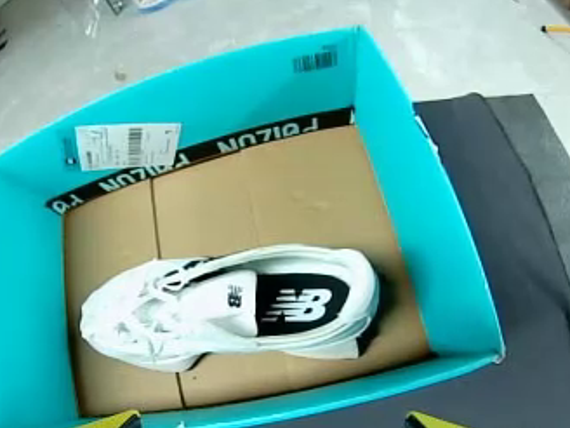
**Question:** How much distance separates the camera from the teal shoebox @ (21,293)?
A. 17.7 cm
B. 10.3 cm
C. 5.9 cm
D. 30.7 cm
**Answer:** D. 30.7 cm

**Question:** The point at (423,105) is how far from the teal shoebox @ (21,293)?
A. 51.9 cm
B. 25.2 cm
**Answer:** A. 51.9 cm

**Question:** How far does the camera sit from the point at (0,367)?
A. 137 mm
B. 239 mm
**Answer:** B. 239 mm

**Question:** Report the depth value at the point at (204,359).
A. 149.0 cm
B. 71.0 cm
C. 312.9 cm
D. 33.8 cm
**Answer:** D. 33.8 cm

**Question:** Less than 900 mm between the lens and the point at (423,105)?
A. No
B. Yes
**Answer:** B. Yes

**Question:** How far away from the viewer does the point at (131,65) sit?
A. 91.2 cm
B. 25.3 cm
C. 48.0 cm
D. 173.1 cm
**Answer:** D. 173.1 cm

